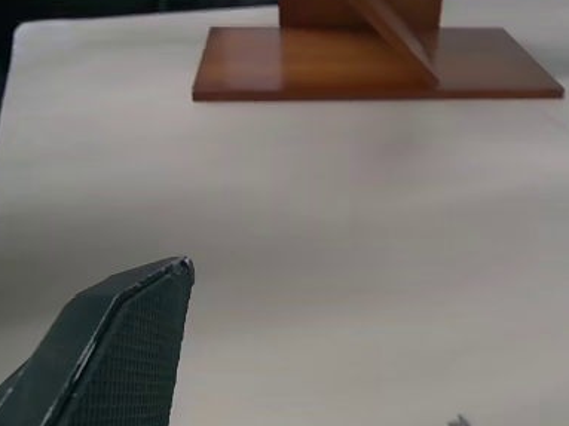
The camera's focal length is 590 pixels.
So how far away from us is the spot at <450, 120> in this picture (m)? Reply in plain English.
The spot at <450, 120> lies at roughly 0.442 meters from the camera.
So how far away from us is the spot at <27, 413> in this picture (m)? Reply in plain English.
The spot at <27, 413> lies at roughly 0.064 meters from the camera.
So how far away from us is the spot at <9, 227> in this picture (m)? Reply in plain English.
The spot at <9, 227> lies at roughly 0.346 meters from the camera.
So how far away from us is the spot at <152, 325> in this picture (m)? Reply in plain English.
The spot at <152, 325> lies at roughly 0.088 meters from the camera.
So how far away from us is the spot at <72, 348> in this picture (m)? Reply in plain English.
The spot at <72, 348> lies at roughly 0.073 meters from the camera.
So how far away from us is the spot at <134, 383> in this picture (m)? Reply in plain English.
The spot at <134, 383> lies at roughly 0.079 meters from the camera.
